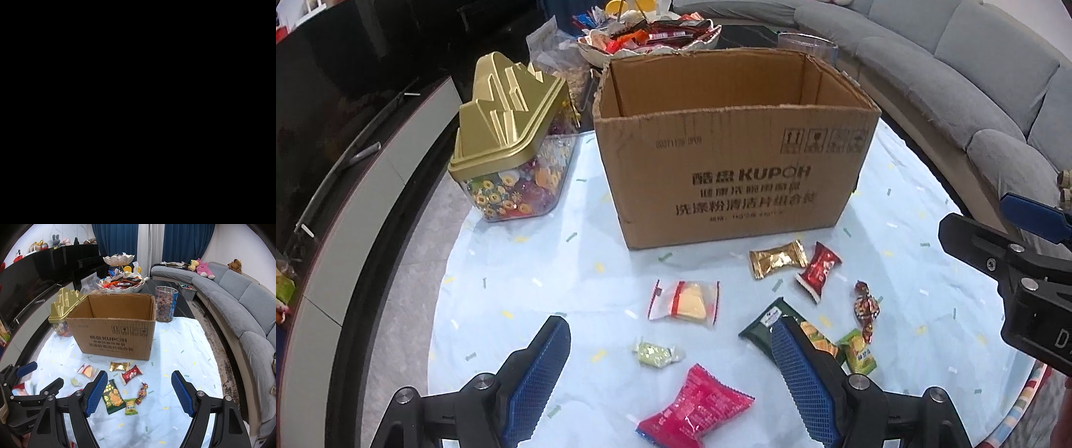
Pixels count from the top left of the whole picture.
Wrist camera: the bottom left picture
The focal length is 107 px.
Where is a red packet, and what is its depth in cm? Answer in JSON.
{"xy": [131, 375], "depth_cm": 27.8}
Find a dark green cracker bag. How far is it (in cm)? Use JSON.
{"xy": [113, 397], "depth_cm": 23.9}
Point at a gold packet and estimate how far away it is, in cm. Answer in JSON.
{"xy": [119, 366], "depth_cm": 30.5}
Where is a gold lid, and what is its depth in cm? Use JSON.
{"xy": [62, 313], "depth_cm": 32.5}
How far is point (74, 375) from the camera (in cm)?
28.1
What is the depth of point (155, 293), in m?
0.41
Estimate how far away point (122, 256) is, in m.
0.45
